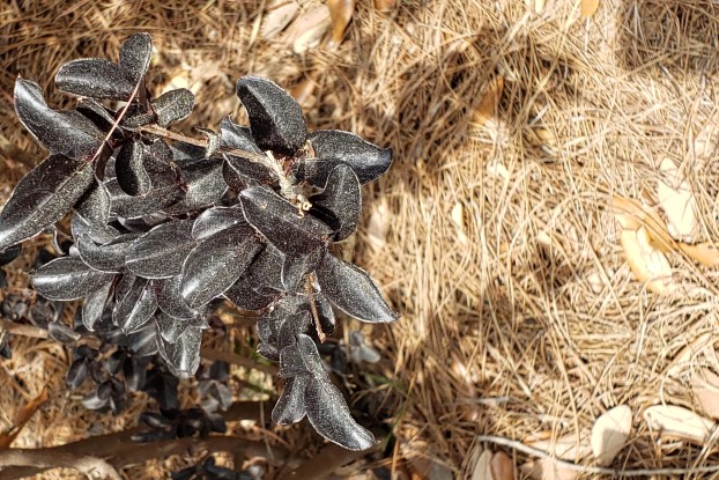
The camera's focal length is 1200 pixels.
What's the actual width across the fallen leaf @ [676, 201]?
A grasp on the fallen leaf @ [676, 201] requires a jaw opening of about 0.020 m.

Which is closest to the camera between the fallen leaf @ [676, 201] and the dark foliage sprig @ [200, 224]?
When the fallen leaf @ [676, 201] and the dark foliage sprig @ [200, 224] are compared by distance to the camera, the closer is the dark foliage sprig.

Please estimate the real-world length of the fallen leaf @ [676, 201], taking its longest visible dimension.
The overall length of the fallen leaf @ [676, 201] works out to 0.054 m.

